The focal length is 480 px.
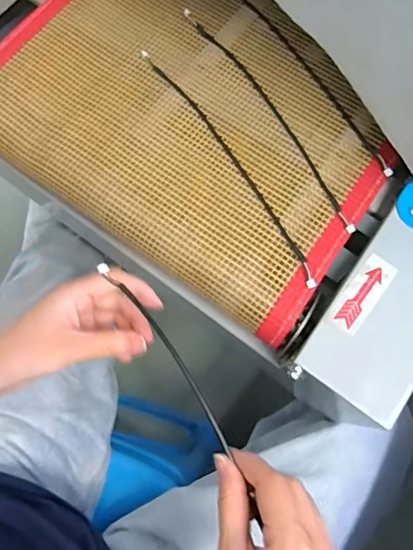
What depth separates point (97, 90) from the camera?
0.458 metres

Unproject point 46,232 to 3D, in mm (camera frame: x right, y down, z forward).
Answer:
(-234, -63, 695)

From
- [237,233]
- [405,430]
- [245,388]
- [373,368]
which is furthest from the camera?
[245,388]

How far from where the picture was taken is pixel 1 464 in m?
0.437

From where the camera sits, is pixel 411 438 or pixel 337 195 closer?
pixel 337 195

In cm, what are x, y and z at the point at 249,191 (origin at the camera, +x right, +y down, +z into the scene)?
(3.9, -7.6, 43.0)

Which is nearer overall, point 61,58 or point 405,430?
point 61,58

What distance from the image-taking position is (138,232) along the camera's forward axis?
42.8 centimetres

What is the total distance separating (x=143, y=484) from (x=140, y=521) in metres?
0.074

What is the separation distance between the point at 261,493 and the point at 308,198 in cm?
25.0

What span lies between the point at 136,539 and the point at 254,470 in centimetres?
24.1

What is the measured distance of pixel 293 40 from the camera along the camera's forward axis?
1.541 feet

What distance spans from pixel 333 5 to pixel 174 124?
170 mm

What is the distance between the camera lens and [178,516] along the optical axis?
18.35 inches

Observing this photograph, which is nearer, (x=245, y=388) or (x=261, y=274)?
(x=261, y=274)

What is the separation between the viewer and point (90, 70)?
0.458 metres

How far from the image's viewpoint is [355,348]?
1.257 ft

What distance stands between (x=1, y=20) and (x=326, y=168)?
1.301 feet

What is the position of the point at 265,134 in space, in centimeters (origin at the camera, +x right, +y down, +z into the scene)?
(5.6, -13.4, 44.5)

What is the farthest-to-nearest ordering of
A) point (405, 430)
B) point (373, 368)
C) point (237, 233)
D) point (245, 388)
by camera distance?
1. point (245, 388)
2. point (405, 430)
3. point (237, 233)
4. point (373, 368)

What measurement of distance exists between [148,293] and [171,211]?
10.6cm

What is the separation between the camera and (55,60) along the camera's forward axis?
458 mm

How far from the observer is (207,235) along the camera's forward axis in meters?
0.419
